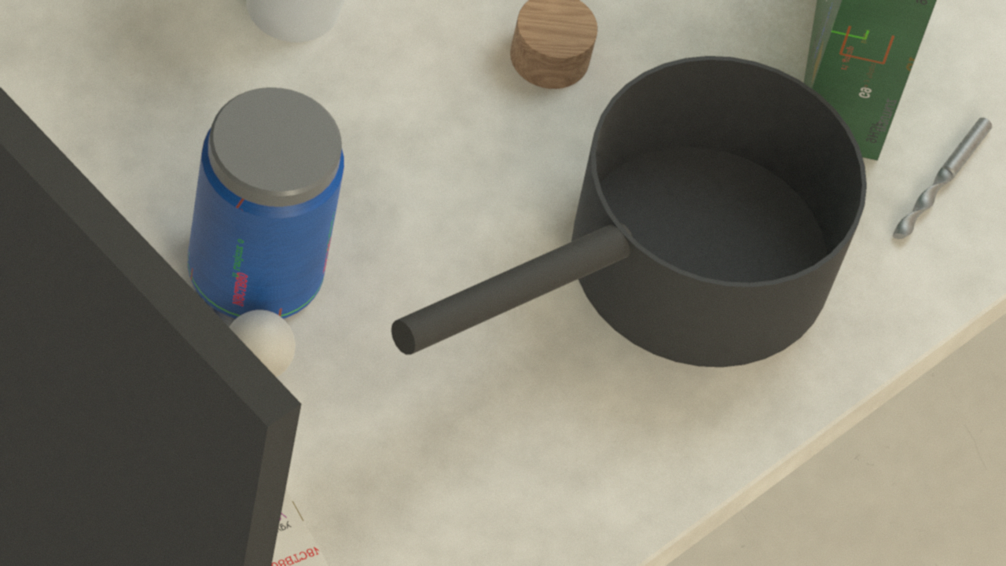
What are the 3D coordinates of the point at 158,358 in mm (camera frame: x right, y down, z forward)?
(-159, 35, 1952)

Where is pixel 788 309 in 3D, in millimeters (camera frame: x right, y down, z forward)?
(173, 16, 2559)

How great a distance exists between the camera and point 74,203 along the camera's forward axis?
1949 mm

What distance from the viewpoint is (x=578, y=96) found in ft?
8.843

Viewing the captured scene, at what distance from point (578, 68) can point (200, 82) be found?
0.240 meters

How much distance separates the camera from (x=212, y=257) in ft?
8.282

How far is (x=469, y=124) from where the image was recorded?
8.765ft

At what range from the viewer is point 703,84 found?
8.617ft

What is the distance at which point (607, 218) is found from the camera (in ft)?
8.316

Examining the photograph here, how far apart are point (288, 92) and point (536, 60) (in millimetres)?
235

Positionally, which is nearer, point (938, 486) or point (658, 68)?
point (658, 68)

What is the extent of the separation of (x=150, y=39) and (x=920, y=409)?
123.6 cm

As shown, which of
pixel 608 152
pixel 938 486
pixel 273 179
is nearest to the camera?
pixel 273 179

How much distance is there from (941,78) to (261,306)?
495mm

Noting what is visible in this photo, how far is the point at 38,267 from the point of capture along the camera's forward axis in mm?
2005

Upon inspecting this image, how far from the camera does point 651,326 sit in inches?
101.30

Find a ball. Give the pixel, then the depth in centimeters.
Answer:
(266, 338), 251.5 centimeters

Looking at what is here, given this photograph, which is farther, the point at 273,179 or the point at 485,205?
the point at 485,205
